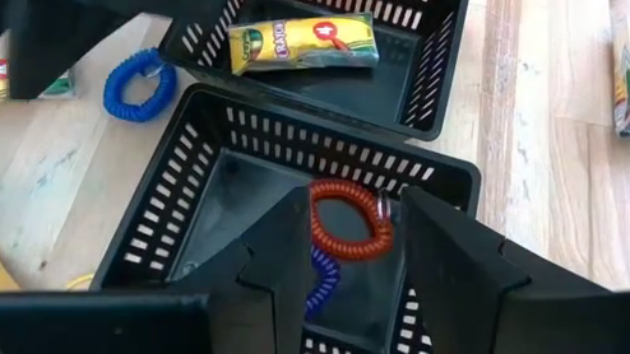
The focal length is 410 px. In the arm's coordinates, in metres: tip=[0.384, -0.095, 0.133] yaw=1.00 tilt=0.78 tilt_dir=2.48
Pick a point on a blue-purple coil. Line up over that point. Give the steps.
Blue-purple coil: pixel (322, 276)
Where the gripper would land: (313, 261)
Error right in the image ≈ 0.004 m
Error up in the image ≈ -0.009 m
Image right, in the arm's axes = (cos(yaw), sin(yaw)) = (cos(1.00), sin(1.00)) = (0.540, 0.841)
Image up, in the arm's axes = (-sin(yaw), cos(yaw)) = (-0.841, 0.540)
Move = error right · image right + error up · image up = 0.004 · (0.540, 0.841) + (-0.009) · (-0.841, 0.540) = (0.010, -0.001) m
New position = tip + move = (0.384, -0.095) + (0.010, -0.001) = (0.394, -0.096) m
Length of the move = √(0.010² + (-0.001)²) = 0.010 m
Lined up already (within 0.02 m)? 0.010 < 0.02, so yes
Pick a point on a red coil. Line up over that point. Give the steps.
Red coil: pixel (350, 219)
Where the gripper would land: (313, 261)
Error right in the image ≈ 0.021 m
Error up in the image ≈ 0.023 m
Image right, in the arm's axes = (cos(yaw), sin(yaw)) = (cos(1.00), sin(1.00)) = (0.540, 0.841)
Image up, in the arm's axes = (-sin(yaw), cos(yaw)) = (-0.841, 0.540)
Move = error right · image right + error up · image up = 0.021 · (0.540, 0.841) + 0.023 · (-0.841, 0.540) = (-0.008, 0.030) m
New position = tip + move = (0.384, -0.095) + (-0.008, 0.030) = (0.376, -0.065) m
Length of the move = √((-0.008)² + 0.030²) = 0.031 m
Lined up already (within 0.02 m)? 0.031 ≥ 0.02, so no
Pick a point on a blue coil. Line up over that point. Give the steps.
Blue coil: pixel (140, 87)
Where the gripper would land: (313, 261)
Error right in the image ≈ -0.114 m
Error up in the image ≈ 0.109 m
Image right, in the arm's axes = (cos(yaw), sin(yaw)) = (cos(1.00), sin(1.00)) = (0.540, 0.841)
Image up, in the arm's axes = (-sin(yaw), cos(yaw)) = (-0.841, 0.540)
Move = error right · image right + error up · image up = -0.114 · (0.540, 0.841) + 0.109 · (-0.841, 0.540) = (-0.153, -0.037) m
New position = tip + move = (0.384, -0.095) + (-0.153, -0.037) = (0.231, -0.132) m
Length of the move = √((-0.153)² + (-0.037)²) = 0.157 m
Lined up already (within 0.02 m)? 0.157 ≥ 0.02, so no
